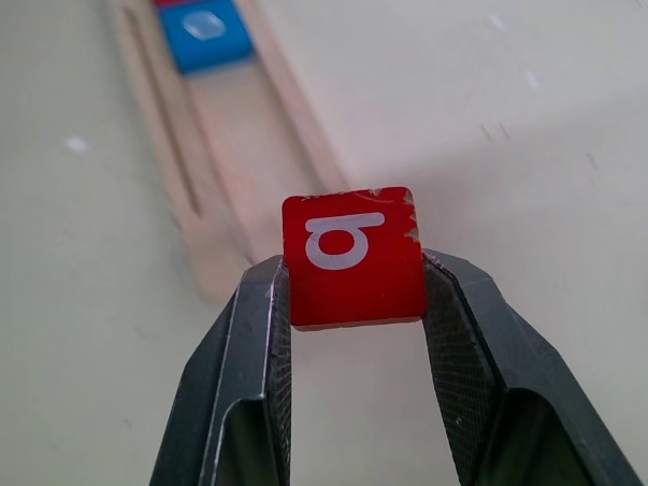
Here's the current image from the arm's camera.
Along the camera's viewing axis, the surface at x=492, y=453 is 63 mm out.
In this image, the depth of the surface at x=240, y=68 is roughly 174 mm.
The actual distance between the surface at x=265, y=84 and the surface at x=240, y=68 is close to 14 mm.
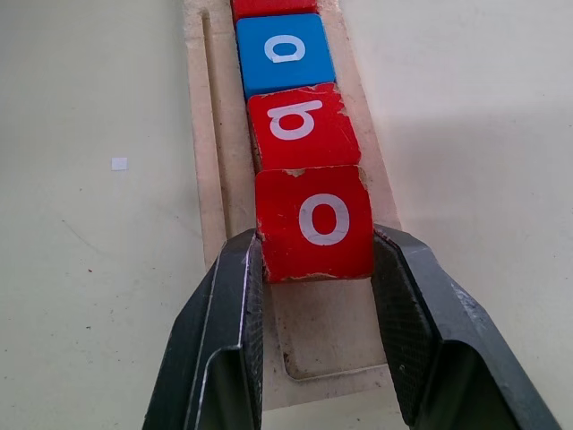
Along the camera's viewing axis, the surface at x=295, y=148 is 112 mm out.
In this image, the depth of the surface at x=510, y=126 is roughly 122 mm.
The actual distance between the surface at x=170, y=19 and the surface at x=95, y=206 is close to 81 mm.
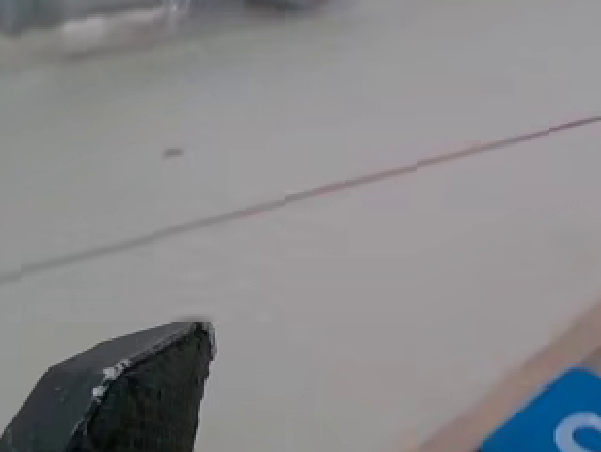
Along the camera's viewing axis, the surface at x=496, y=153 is 237 mm out.
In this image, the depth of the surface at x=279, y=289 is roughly 199 mm.
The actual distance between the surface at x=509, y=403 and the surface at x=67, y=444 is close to 103 mm.
